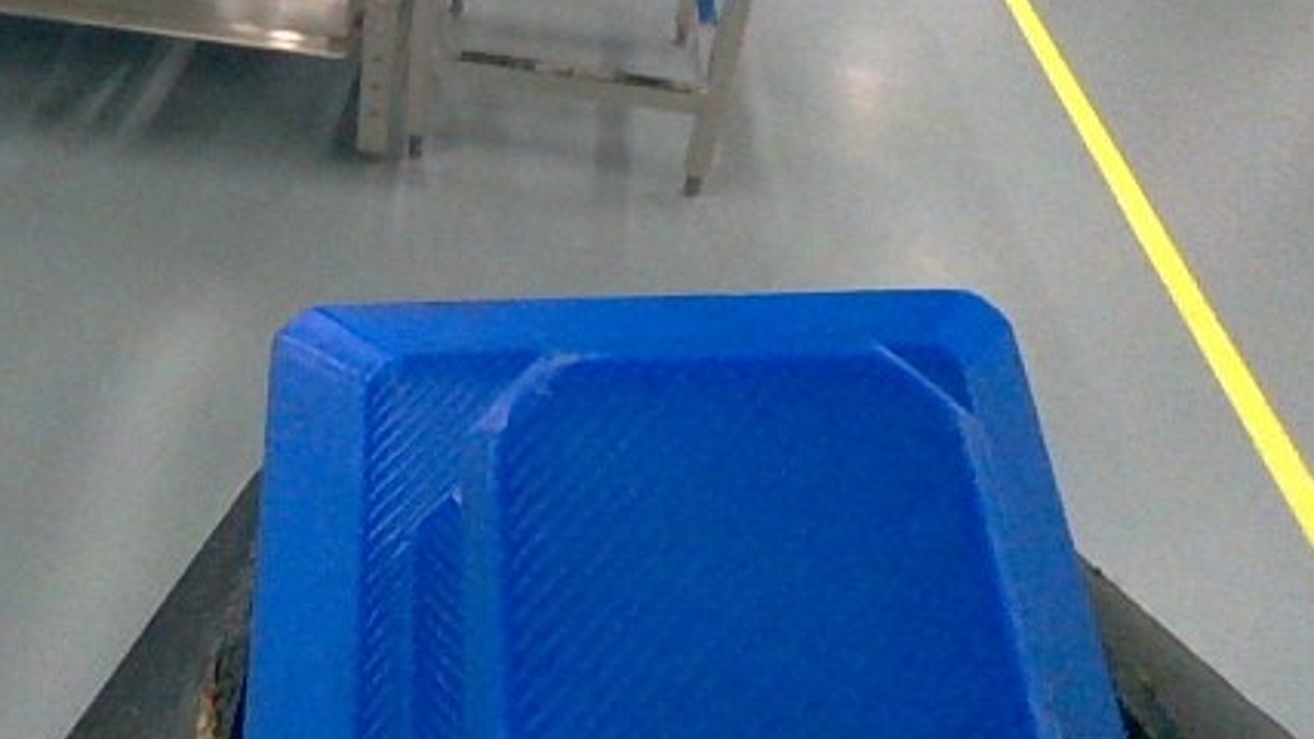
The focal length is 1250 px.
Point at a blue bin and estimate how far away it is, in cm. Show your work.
Pixel: (678, 614)
Edges: (256, 608), (1087, 608)
Apparent span = 1087 - 256 = 831 px
True span ≈ 4.7 cm
Depth = focal length · true span / apparent span = 1250 · 4.7 / 831 = 7.1 cm
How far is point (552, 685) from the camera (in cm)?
6.2
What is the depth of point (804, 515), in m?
0.067
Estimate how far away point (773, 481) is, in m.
0.067
